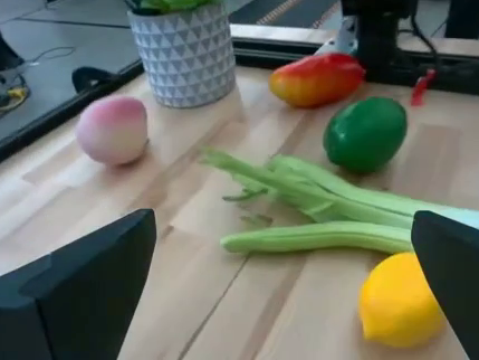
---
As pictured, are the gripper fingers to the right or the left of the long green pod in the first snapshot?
left
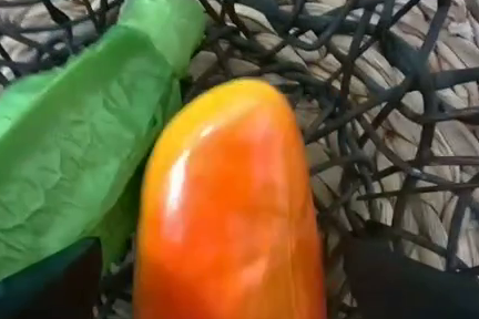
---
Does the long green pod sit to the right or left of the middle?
left
